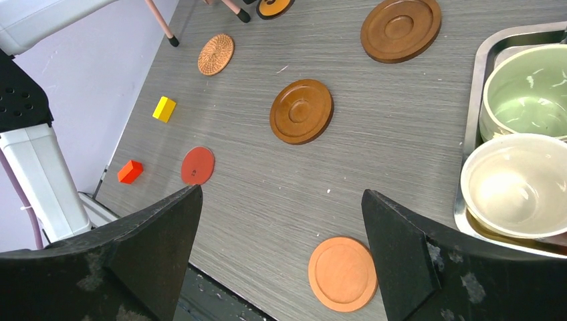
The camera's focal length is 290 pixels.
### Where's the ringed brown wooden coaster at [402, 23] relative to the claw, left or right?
Right

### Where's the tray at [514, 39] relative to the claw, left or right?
Right

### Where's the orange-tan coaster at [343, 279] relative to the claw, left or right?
Right

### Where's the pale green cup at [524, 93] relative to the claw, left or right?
Right

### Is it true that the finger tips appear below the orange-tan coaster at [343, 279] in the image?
No

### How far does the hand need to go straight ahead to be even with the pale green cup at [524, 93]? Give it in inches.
6.5 inches

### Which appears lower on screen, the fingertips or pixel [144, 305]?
Pixel [144, 305]

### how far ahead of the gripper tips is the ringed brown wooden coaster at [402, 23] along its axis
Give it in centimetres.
33.8 centimetres

